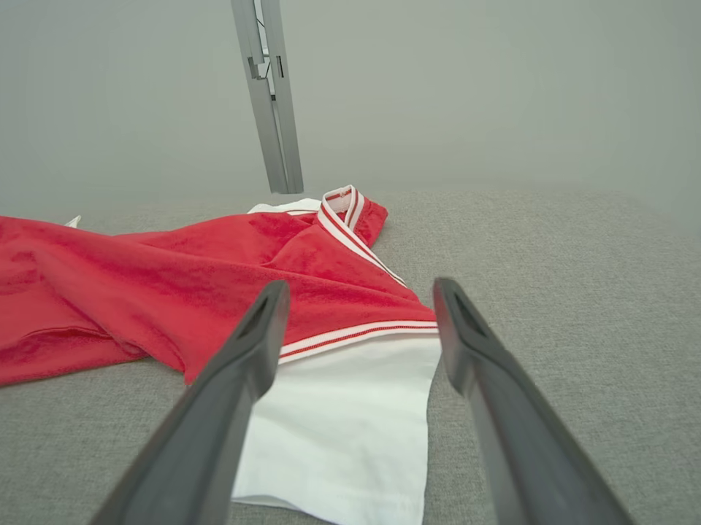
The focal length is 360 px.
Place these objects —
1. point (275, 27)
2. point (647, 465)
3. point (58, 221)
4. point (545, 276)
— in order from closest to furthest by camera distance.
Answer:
point (647, 465)
point (545, 276)
point (58, 221)
point (275, 27)

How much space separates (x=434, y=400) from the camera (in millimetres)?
219

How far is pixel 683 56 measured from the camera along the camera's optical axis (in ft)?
2.031

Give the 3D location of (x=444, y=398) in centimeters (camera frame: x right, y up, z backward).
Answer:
(5.7, -8.3, -22.0)

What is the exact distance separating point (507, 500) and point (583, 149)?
2.759ft

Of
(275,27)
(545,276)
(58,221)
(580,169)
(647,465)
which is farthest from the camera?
(580,169)

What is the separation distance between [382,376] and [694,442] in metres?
0.178

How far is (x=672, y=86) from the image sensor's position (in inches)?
25.48

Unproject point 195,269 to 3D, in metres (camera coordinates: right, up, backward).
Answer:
(-0.110, -0.005, -0.255)

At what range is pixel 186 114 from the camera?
70.6 centimetres

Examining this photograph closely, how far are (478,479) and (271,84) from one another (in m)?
0.696

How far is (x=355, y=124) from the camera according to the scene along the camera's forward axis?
0.709 metres

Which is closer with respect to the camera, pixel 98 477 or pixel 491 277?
pixel 98 477

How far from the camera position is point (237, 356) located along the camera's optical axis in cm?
8.0

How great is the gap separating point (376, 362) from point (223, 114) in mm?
658

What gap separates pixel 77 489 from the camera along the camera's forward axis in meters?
0.189

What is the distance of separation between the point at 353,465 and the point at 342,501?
1.7 centimetres

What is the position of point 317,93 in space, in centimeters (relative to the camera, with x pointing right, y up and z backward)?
(-6.3, 32.1, -67.8)

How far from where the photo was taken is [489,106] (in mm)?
681

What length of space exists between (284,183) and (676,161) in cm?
82.4

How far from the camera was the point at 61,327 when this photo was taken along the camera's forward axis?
0.828ft

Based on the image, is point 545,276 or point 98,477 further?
point 545,276
